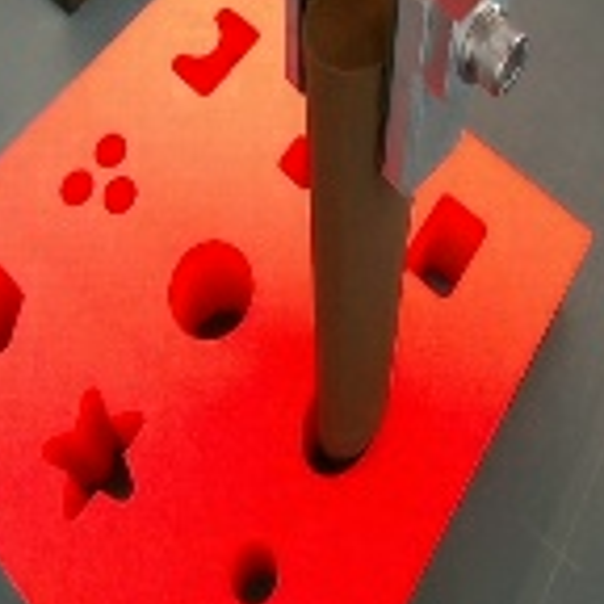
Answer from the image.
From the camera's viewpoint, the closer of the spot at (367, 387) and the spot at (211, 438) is the spot at (367, 387).
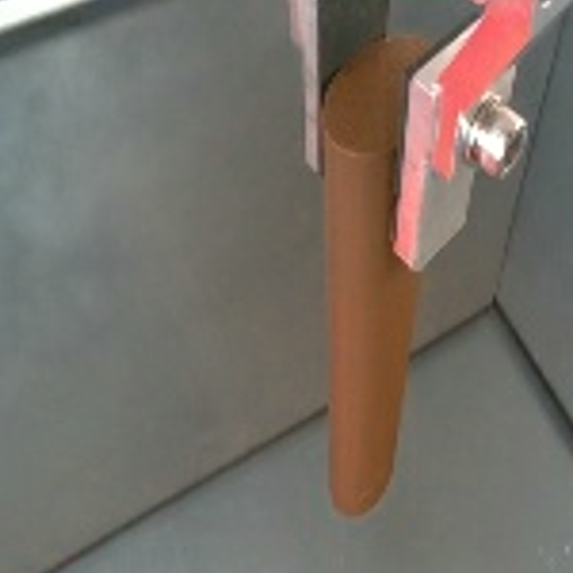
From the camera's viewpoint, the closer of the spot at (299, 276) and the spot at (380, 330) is the spot at (380, 330).
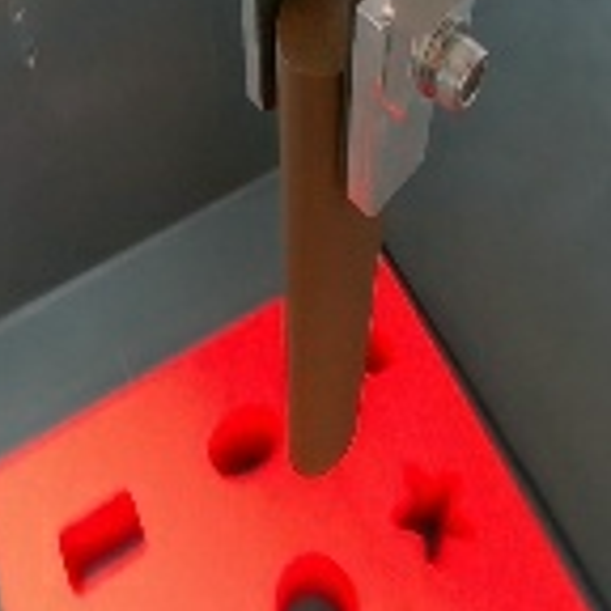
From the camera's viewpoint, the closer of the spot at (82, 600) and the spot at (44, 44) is the spot at (82, 600).
